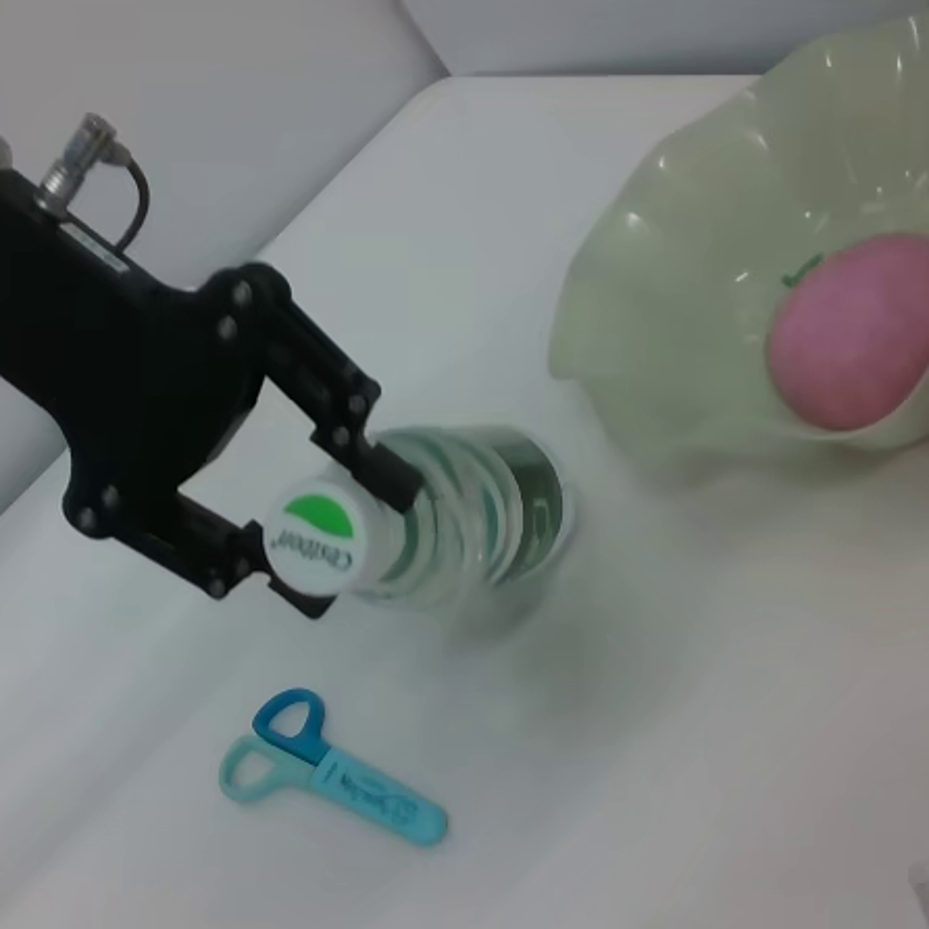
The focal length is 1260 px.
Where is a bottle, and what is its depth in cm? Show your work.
Pixel: (492, 515)
Edge pixels: (417, 429), (422, 606)
Size in pixels = sqrt((422 - 417)**2 + (606 - 429)**2) = 177 px
Physical size ~ 5.7 cm
Depth = focal length * physical size / size in pixels = 1260 * 5.7 / 177 = 40.6 cm
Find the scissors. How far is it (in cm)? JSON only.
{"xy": [303, 759], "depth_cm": 48.5}
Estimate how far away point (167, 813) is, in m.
0.525
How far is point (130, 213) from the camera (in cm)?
85.1
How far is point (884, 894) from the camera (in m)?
0.324
